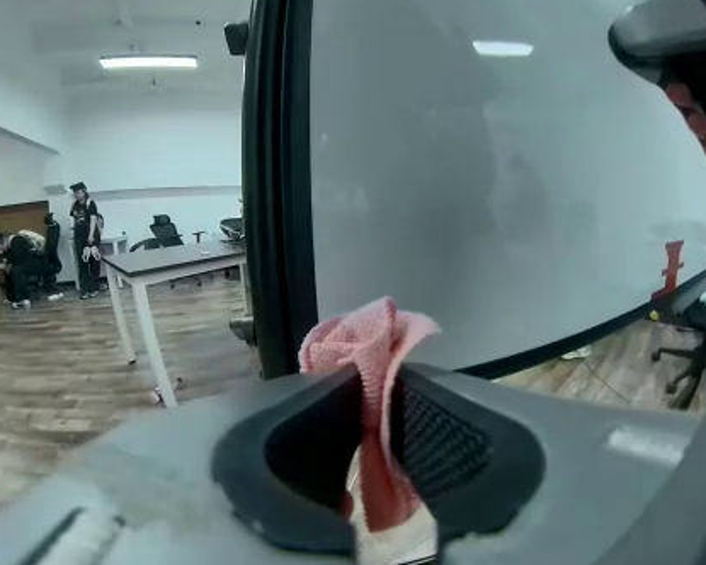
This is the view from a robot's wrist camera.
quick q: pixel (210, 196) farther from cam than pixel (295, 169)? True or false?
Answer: True
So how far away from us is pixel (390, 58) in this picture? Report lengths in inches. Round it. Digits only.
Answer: 5
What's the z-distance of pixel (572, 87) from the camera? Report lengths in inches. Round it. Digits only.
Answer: 6
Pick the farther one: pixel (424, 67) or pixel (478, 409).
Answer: pixel (424, 67)
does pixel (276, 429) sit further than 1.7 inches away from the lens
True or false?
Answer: True
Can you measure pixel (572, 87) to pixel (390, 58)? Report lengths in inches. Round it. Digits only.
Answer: 8
